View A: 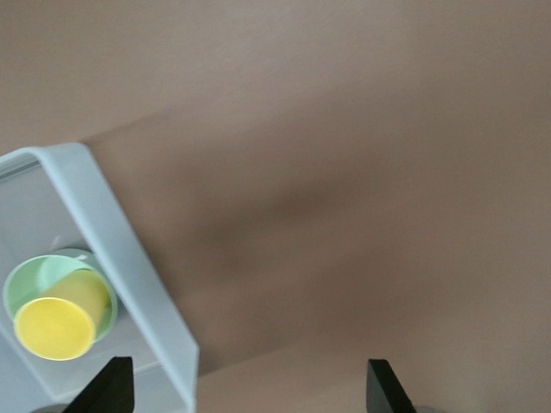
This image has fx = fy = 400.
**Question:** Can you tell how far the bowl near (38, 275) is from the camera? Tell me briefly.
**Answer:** Looks like 46.1 centimeters.

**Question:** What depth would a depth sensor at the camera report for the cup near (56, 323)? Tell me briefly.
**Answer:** Roughly 38.1 centimeters from the viewpoint.

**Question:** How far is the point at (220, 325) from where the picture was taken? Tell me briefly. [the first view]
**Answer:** Maybe 52.1 centimeters.

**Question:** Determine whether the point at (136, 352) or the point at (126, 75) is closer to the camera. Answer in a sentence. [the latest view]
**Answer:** The point at (126, 75) sits closer.

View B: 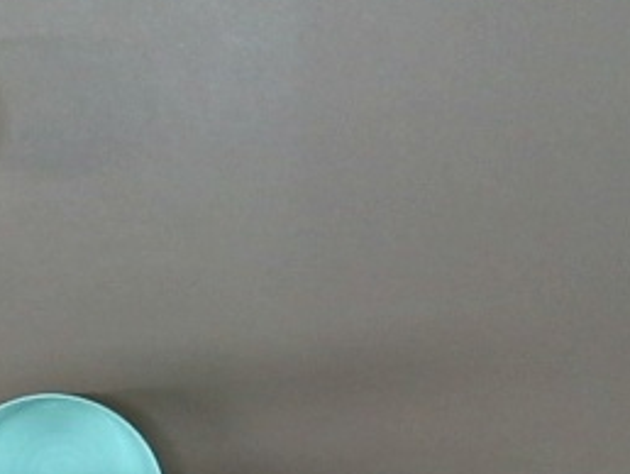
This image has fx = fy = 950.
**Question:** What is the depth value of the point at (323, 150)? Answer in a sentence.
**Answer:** The point at (323, 150) sits about 53.3 centimeters away.

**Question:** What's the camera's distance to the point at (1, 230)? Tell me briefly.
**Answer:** Estimated at 51.1 centimeters.

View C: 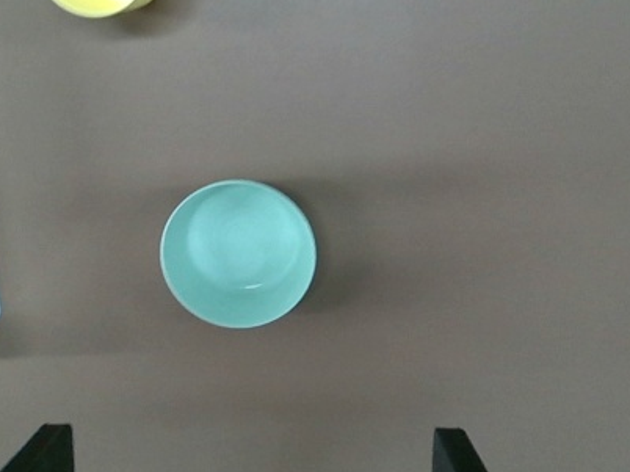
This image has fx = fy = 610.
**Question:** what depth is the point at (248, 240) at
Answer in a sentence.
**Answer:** I'd estimate 51.5 centimeters.

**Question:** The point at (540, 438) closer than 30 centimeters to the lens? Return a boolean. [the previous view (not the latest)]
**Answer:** False

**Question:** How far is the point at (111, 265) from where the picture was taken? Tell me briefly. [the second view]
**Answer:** Maybe 52.2 centimeters.

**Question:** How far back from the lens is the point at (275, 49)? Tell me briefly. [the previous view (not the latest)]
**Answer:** 52.4 centimeters from the camera.

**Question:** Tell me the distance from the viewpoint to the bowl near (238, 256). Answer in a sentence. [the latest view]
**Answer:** The camera is 51.9 centimeters from the bowl near (238, 256).

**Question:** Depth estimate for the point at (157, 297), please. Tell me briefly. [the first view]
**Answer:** Looks like 46.0 centimeters.

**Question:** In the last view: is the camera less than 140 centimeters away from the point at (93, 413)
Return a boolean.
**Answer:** True

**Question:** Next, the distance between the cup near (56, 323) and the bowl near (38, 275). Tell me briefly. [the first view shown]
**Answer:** ~10.9 centimeters

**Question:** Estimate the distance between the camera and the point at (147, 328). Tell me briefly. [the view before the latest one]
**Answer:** Around 52.8 centimeters.

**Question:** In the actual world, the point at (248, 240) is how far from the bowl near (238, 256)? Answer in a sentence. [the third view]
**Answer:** They're about 1.6 centimeters apart.

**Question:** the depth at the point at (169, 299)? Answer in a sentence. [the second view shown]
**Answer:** The point at (169, 299) sits about 52.9 centimeters away.

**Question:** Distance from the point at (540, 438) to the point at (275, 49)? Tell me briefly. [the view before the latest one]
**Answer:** Just about 27.1 centimeters.

